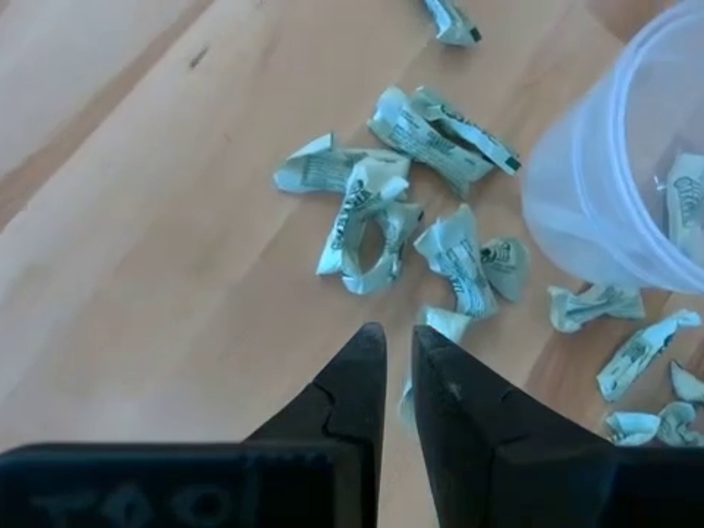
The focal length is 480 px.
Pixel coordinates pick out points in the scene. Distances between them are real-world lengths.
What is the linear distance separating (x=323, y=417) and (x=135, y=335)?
15.9 centimetres

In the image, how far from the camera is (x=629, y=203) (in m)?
0.149

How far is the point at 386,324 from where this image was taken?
0.216 m

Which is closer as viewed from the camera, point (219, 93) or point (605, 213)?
point (605, 213)

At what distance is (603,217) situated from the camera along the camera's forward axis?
0.167 m

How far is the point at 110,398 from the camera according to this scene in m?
0.193

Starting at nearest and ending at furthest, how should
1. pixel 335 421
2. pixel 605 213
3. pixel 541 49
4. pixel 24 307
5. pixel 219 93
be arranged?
1. pixel 335 421
2. pixel 605 213
3. pixel 24 307
4. pixel 219 93
5. pixel 541 49

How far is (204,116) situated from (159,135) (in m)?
0.021

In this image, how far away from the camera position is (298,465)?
0.035 metres

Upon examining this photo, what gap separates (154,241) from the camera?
0.666 feet

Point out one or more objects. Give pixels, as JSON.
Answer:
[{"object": "small pale packet", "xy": [407, 402]}]

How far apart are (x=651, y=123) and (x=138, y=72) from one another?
0.260 metres

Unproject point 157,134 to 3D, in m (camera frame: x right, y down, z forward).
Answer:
(-0.085, -0.057, 0.208)

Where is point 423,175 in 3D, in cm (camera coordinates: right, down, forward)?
(3.4, -4.2, 22.6)

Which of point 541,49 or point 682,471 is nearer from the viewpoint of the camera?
point 682,471

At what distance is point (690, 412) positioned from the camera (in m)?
0.216

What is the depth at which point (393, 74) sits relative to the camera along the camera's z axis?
23.0cm

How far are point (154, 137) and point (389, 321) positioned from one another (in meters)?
0.132
